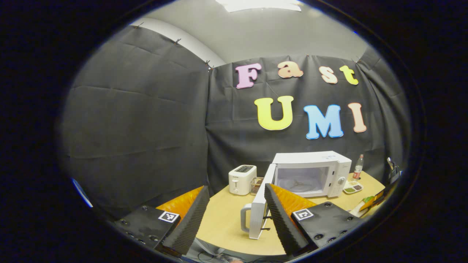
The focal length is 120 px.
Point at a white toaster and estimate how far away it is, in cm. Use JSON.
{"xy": [242, 174], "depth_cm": 66.8}
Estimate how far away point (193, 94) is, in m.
1.012
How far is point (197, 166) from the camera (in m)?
0.983
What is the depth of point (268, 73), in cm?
101.4
